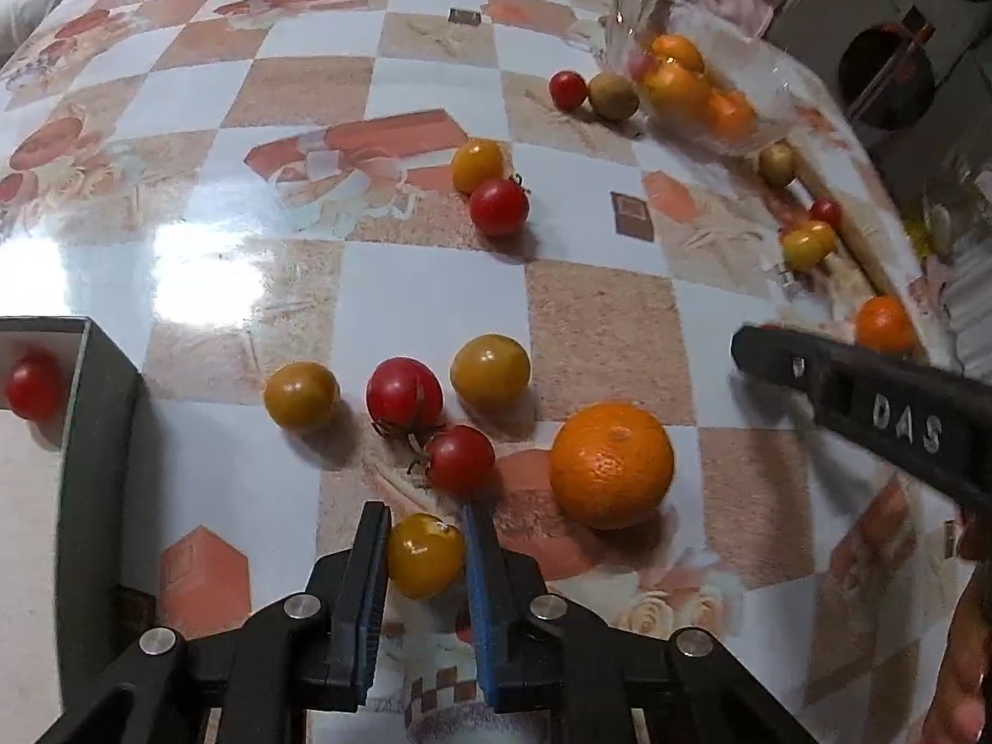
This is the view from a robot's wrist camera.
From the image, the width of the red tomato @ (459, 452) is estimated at 2.0 centimetres.
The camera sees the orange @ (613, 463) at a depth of 11.8 centimetres.
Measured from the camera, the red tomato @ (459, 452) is 12.8 centimetres away.
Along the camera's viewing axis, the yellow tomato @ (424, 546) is 11.1 centimetres out.
